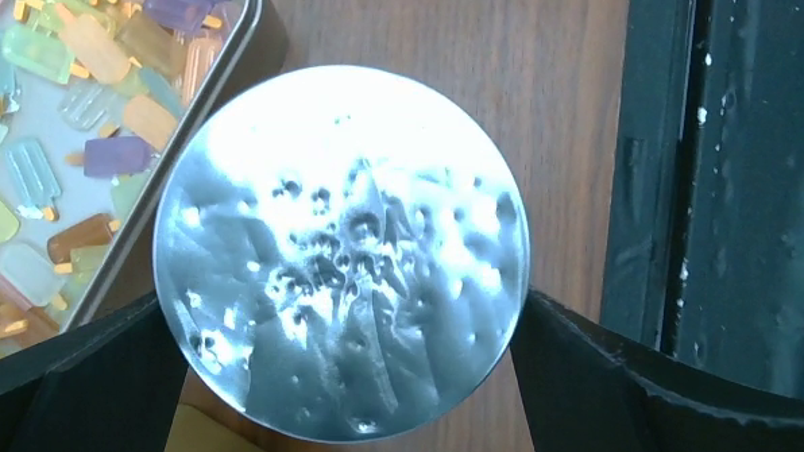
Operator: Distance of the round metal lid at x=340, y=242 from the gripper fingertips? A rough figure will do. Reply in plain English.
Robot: The separation between the fingertips and the round metal lid at x=340, y=242 measures 5 cm.
